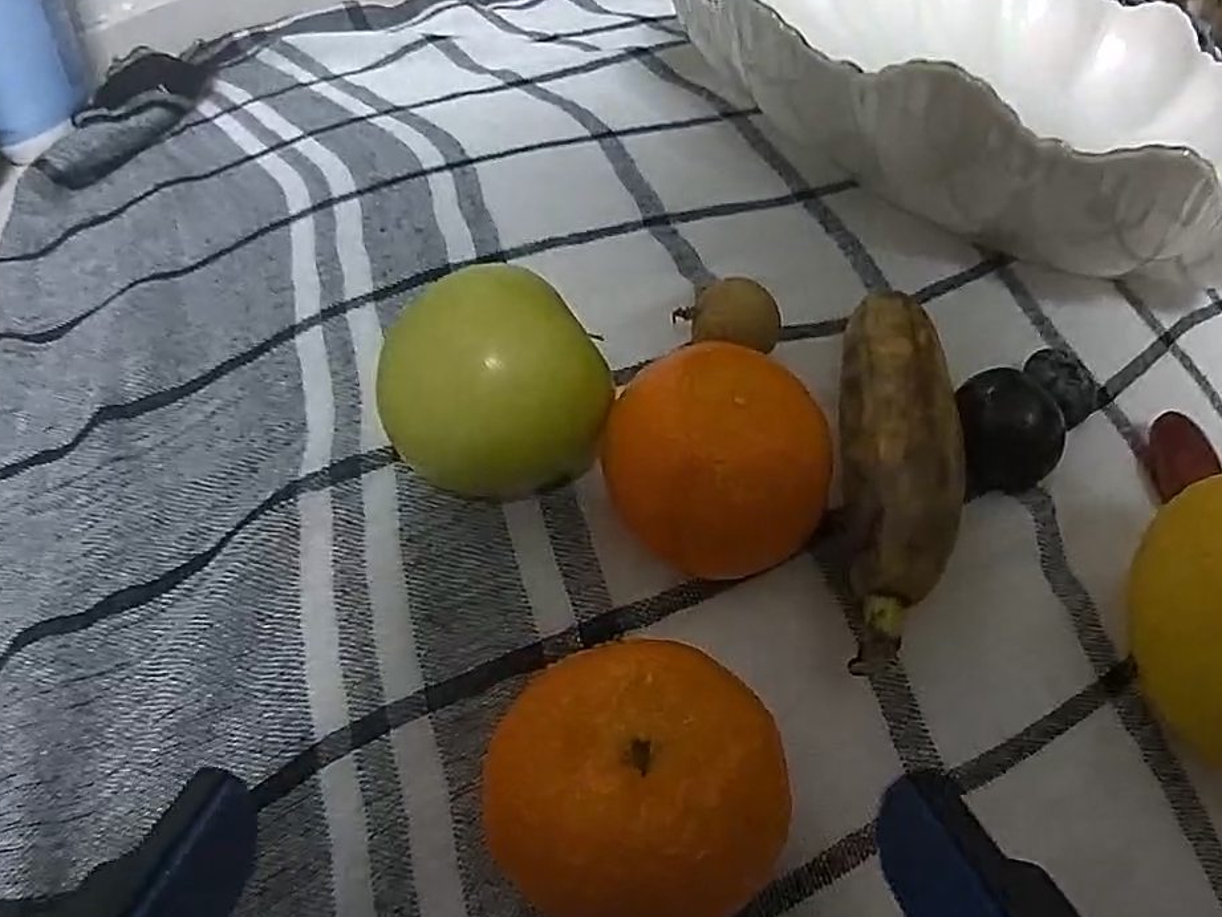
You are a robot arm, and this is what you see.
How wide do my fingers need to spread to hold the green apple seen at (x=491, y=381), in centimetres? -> 4.3 cm
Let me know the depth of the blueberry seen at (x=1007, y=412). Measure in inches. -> About 6.5 in from the camera.
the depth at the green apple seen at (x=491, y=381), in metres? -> I'd estimate 0.148 m.
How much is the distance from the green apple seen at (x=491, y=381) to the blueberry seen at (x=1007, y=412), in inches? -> It's about 4.5 in.
